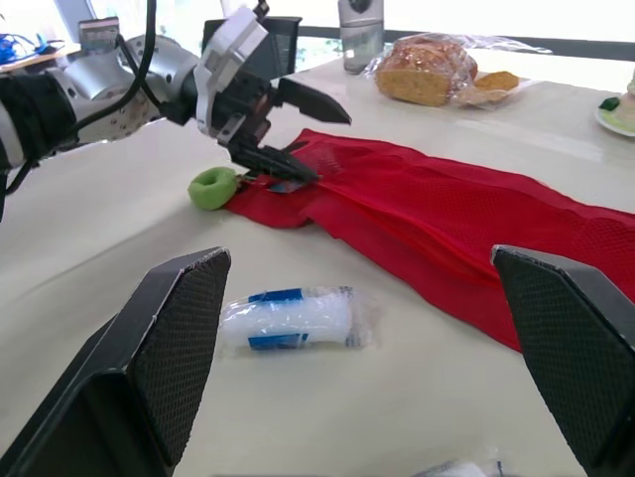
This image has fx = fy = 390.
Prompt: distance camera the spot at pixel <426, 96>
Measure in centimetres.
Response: 57.0cm

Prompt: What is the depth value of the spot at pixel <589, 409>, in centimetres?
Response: 6.6cm

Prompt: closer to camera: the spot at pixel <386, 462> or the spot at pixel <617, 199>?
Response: The spot at pixel <386, 462>

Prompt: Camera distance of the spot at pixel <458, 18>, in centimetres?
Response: 84.3cm

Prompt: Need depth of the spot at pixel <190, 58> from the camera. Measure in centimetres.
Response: 35.1cm

